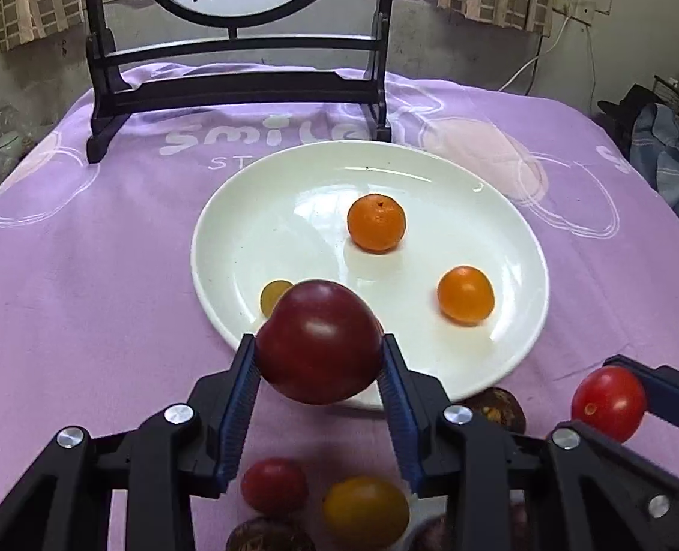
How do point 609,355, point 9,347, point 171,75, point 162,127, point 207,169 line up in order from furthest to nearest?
point 171,75
point 162,127
point 207,169
point 609,355
point 9,347

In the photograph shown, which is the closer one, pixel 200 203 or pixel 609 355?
pixel 609 355

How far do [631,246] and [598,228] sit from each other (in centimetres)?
4.9

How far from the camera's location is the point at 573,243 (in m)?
0.315

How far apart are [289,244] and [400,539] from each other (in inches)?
8.53

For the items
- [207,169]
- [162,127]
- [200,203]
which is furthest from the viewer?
[162,127]

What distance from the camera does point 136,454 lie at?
0.061m

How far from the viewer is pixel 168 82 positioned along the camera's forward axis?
0.373 meters

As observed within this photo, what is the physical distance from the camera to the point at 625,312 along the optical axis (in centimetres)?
26.3

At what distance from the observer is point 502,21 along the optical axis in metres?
0.691

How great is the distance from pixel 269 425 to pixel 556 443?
16.0cm

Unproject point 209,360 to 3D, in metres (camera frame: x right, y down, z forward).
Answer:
(-0.079, 0.053, 0.214)

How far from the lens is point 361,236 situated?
268 mm

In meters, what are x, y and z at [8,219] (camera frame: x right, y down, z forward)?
(-0.335, -0.052, 0.258)

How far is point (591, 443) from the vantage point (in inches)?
2.62

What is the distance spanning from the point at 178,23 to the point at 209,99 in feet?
2.242

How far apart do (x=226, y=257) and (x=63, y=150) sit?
0.309m

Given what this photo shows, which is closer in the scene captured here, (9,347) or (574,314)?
(9,347)

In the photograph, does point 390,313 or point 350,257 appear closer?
point 390,313

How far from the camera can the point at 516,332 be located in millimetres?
219

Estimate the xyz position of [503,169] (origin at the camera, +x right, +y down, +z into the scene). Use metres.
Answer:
(0.190, -0.119, 0.382)

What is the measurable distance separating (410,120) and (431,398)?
42.3cm

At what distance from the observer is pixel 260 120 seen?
0.409m
